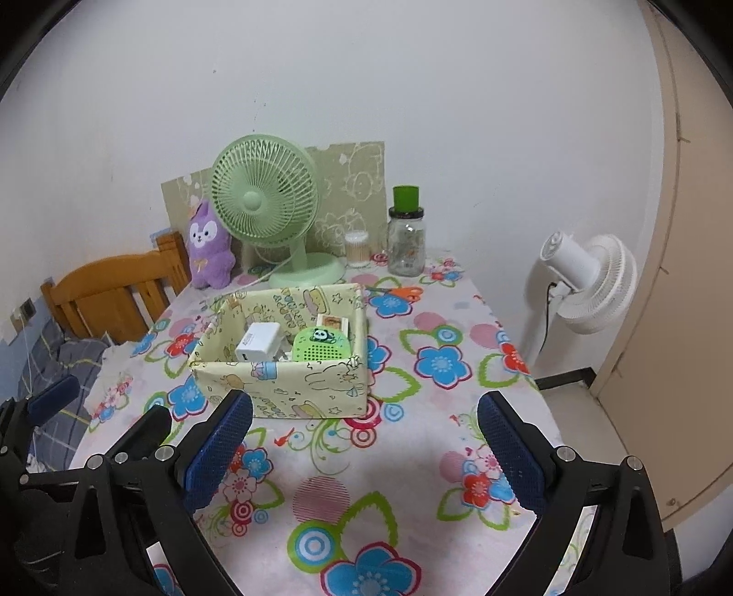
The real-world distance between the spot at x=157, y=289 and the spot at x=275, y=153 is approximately 0.621 m.
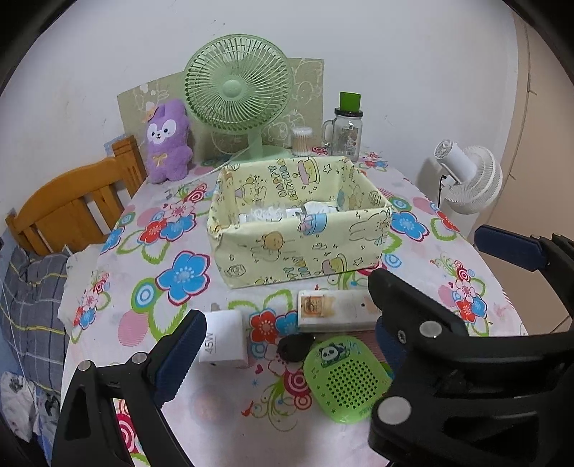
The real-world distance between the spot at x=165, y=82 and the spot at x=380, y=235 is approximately 0.637 m.
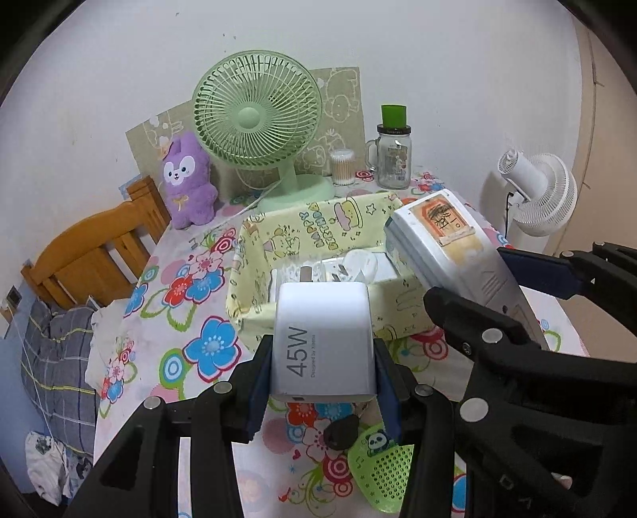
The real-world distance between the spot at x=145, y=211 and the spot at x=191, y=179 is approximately 0.198 m.
